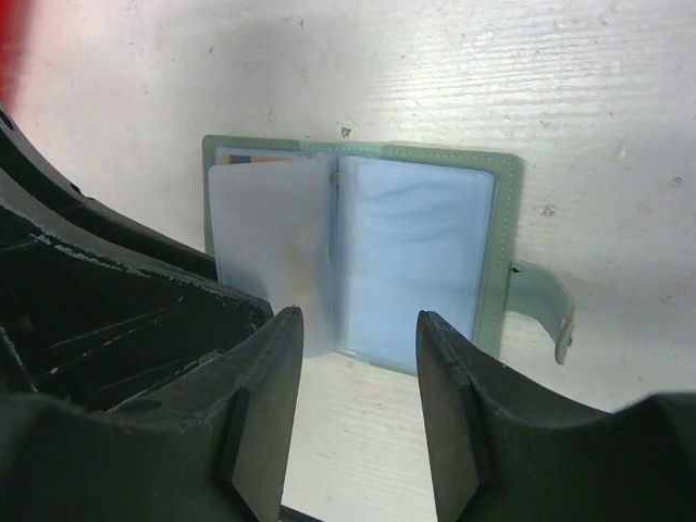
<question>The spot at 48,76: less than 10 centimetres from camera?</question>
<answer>no</answer>
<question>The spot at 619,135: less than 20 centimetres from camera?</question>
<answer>yes</answer>
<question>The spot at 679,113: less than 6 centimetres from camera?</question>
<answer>no</answer>
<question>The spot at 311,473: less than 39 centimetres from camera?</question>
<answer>yes</answer>
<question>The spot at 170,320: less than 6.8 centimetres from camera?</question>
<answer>no</answer>
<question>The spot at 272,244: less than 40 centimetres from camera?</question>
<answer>yes</answer>
